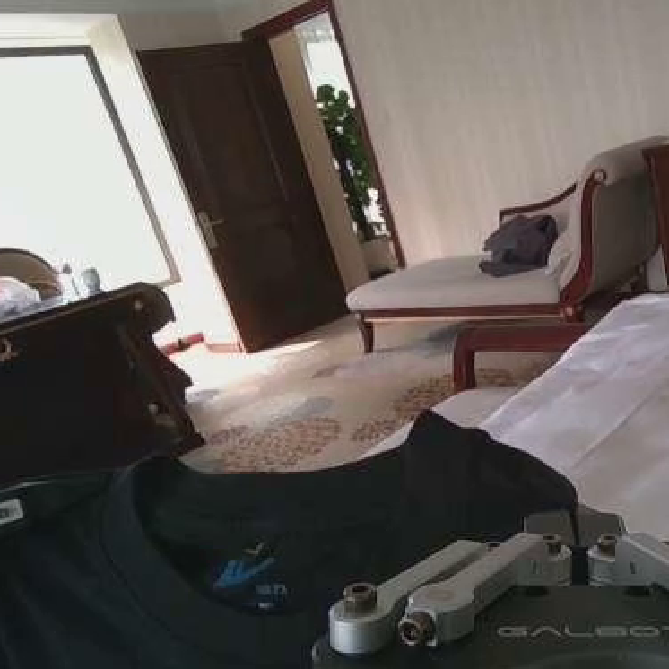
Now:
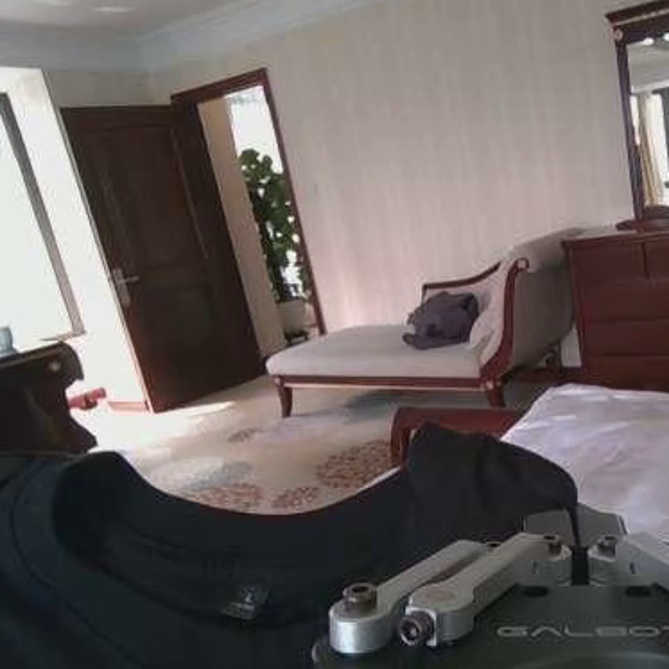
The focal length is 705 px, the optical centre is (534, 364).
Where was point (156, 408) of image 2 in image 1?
[248, 348]
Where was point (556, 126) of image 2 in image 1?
[635, 23]
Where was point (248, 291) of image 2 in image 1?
[329, 230]
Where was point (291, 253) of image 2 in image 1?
[372, 191]
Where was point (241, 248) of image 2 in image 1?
[320, 186]
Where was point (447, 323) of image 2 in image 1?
[524, 248]
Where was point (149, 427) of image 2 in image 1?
[241, 367]
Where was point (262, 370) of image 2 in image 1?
[346, 307]
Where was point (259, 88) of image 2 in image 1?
[325, 16]
